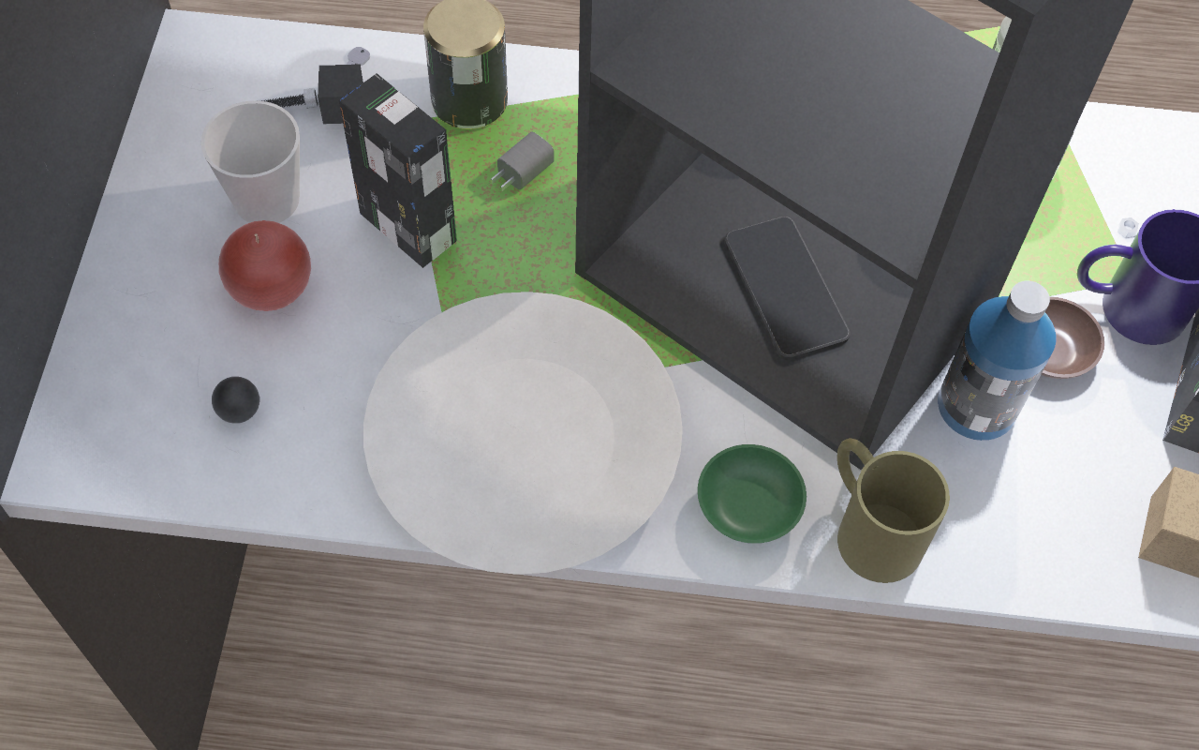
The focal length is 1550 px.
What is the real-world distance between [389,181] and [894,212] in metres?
0.45

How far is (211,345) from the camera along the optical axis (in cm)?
135.7

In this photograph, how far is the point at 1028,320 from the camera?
3.923 ft

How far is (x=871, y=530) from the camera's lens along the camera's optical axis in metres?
1.19

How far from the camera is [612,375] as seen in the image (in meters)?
1.34

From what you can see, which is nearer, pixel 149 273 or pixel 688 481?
pixel 688 481

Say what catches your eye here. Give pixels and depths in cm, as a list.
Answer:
- plug [525, 161]: 143.0 cm
- mug [895, 503]: 128.4 cm

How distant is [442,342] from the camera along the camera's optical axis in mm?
1344

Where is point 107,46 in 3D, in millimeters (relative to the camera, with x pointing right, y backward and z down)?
(-448, -1406, -299)

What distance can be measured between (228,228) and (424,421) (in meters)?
0.28

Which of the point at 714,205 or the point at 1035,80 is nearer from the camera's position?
the point at 1035,80

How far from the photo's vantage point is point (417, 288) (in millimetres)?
1392

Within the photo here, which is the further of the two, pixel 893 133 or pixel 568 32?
pixel 568 32

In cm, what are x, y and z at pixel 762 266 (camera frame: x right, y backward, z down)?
(14.7, -138.8, -9.7)

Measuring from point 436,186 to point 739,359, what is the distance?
30.2cm

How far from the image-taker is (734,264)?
1.40 m

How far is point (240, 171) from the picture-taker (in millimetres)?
1428

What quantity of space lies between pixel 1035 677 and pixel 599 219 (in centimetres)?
105.0
